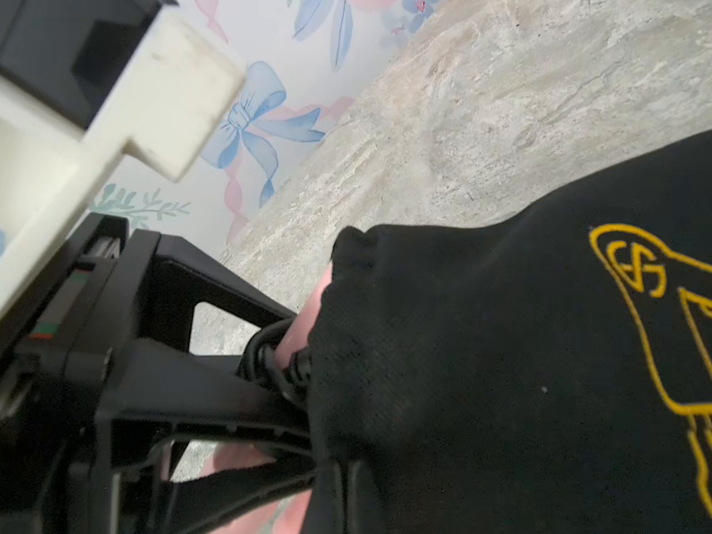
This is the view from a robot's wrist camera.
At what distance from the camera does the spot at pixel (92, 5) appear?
80 mm
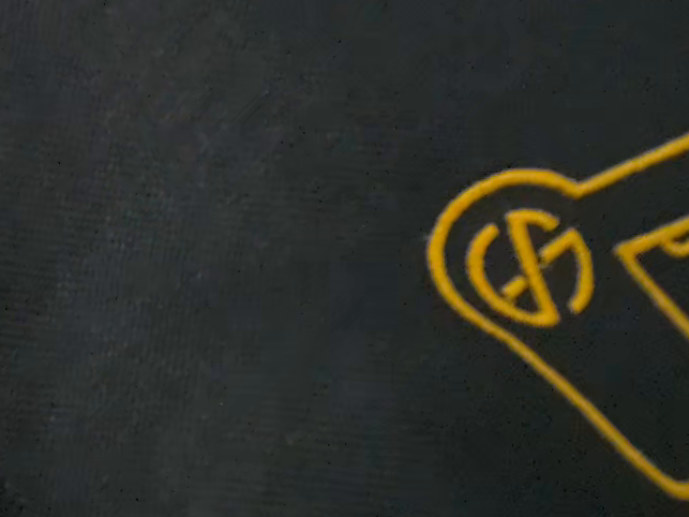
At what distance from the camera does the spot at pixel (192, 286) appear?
111 mm
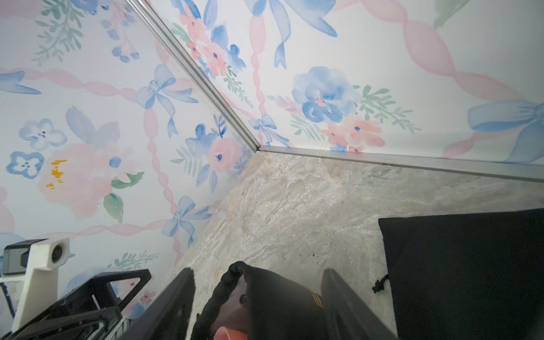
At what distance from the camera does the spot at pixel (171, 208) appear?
676 mm
